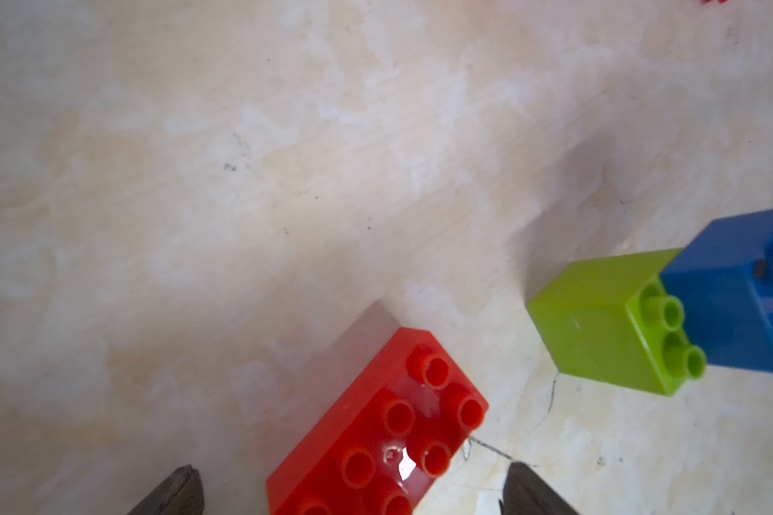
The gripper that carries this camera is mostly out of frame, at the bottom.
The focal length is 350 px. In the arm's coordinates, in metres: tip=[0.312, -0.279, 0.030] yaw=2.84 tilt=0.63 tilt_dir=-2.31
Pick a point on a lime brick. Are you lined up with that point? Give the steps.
Lime brick: pixel (608, 319)
Going straight down, the gripper lands at: (347, 487)
Offset right in the image ≈ 0.080 m
Offset up in the image ≈ 0.043 m
Image right, in the arm's axes = (cos(yaw), sin(yaw)) = (cos(2.84), sin(2.84)) = (-0.955, 0.297)
Image up, in the arm's axes = (-sin(yaw), cos(yaw)) = (-0.297, -0.955)
Move = offset right × image right + offset up × image up = 0.080 × (-0.955, 0.297) + 0.043 × (-0.297, -0.955) = (-0.089, -0.017) m
Target = tip + move = (0.312, -0.279) + (-0.089, -0.017) = (0.223, -0.296) m
Distance to move = √((-0.089)² + (-0.017)²) = 0.091 m
Lined up (within 0.02 m)? 0.091 ≥ 0.02, so no
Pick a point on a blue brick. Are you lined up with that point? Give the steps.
Blue brick: pixel (750, 280)
Going straight down, the gripper lands at: (347, 487)
Offset right in the image ≈ 0.092 m
Offset up in the image ≈ 0.052 m
Image right, in the arm's axes = (cos(yaw), sin(yaw)) = (cos(2.84), sin(2.84)) = (-0.955, 0.297)
Image up, in the arm's axes = (-sin(yaw), cos(yaw)) = (-0.297, -0.955)
Move = offset right × image right + offset up × image up = 0.092 × (-0.955, 0.297) + 0.052 × (-0.297, -0.955) = (-0.103, -0.022) m
Target = tip + move = (0.312, -0.279) + (-0.103, -0.022) = (0.209, -0.301) m
Distance to move = √((-0.103)² + (-0.022)²) = 0.105 m
Lined up (within 0.02 m)? 0.105 ≥ 0.02, so no
